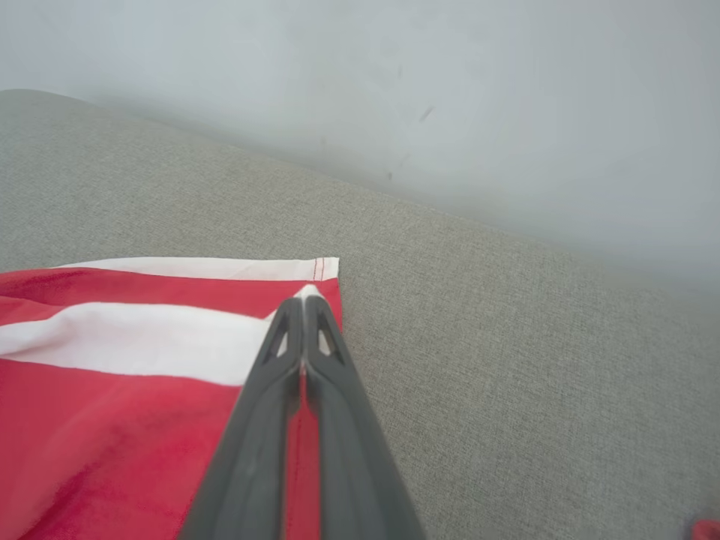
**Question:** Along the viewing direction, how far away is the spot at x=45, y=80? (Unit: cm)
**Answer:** approx. 59.7 cm

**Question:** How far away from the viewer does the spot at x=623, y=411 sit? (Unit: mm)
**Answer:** approx. 211 mm

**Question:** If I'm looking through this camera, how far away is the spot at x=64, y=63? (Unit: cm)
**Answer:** approx. 54.7 cm

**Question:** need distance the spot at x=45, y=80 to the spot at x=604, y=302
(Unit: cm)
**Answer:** approx. 87.3 cm

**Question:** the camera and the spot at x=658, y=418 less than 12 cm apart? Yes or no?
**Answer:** no

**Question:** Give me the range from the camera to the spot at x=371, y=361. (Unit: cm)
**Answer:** approx. 21.8 cm

